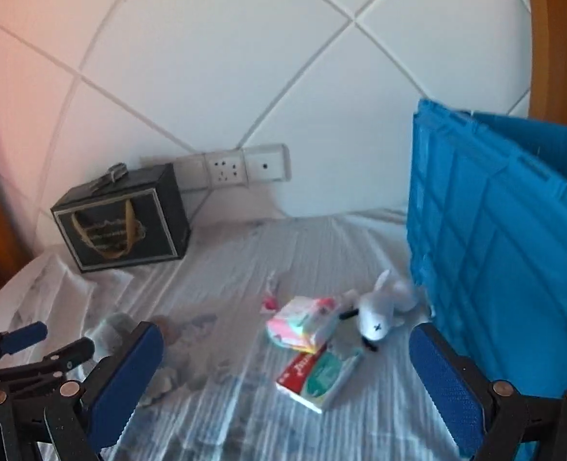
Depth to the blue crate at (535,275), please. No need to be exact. 12 cm.
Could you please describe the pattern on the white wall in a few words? Crossing diagonal lines forming diamonds
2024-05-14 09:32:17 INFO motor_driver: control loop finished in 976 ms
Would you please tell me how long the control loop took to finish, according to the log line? The control loop took 976 ms to finish.
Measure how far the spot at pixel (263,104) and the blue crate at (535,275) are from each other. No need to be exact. 52 cm.
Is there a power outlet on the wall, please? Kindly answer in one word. Yes
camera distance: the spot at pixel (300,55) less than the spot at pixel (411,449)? No.
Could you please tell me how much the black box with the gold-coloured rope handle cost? I can't tell what it cost from the photo.
